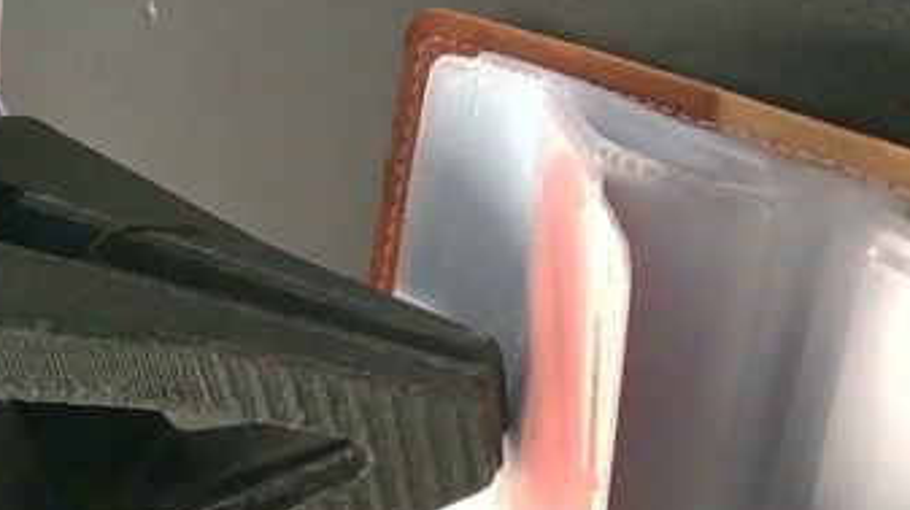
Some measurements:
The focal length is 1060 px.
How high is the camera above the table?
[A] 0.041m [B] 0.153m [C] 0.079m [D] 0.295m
[C]
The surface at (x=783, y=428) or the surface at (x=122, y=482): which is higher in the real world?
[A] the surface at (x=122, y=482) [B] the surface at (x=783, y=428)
[A]
